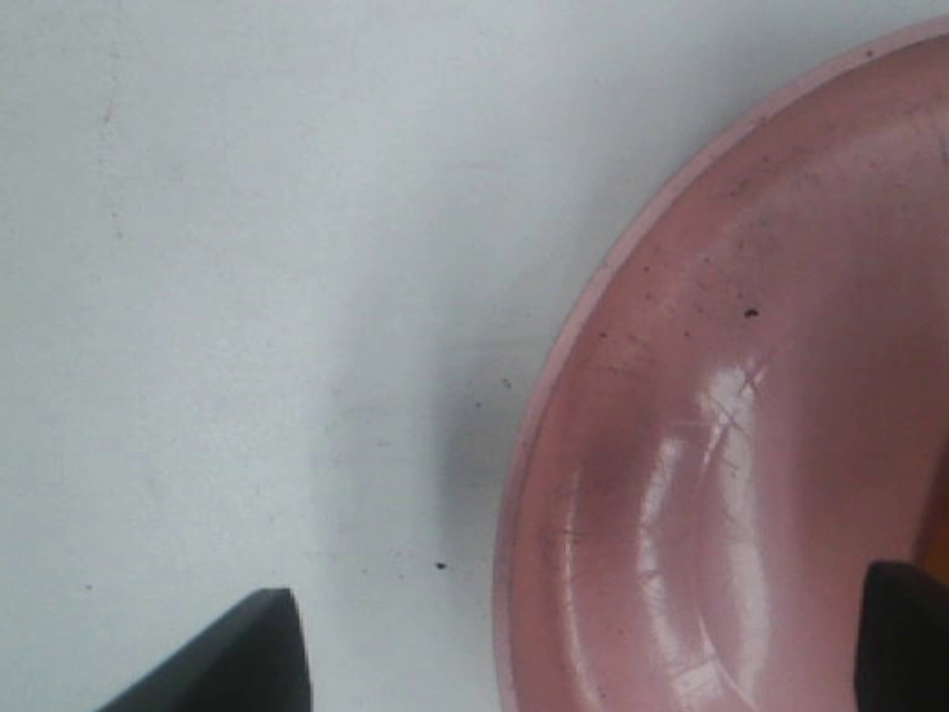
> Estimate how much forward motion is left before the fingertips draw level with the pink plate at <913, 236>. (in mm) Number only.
77
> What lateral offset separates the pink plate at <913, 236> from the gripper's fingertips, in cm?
right by 7.0
